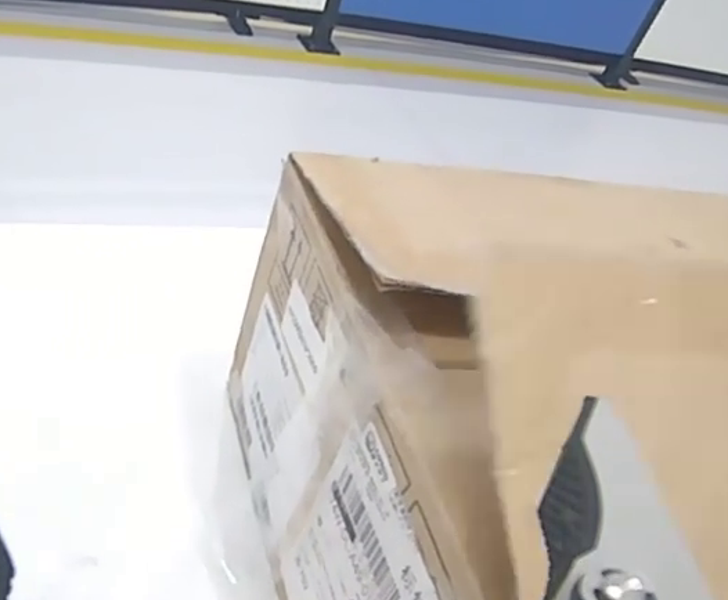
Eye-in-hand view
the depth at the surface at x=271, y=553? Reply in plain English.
The surface at x=271, y=553 has a depth from the camera of 0.32 m.
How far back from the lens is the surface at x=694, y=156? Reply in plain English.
The estimated depth of the surface at x=694, y=156 from the camera is 2.96 m.
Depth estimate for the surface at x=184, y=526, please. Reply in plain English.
Looking through the camera, the surface at x=184, y=526 is about 0.33 m away.
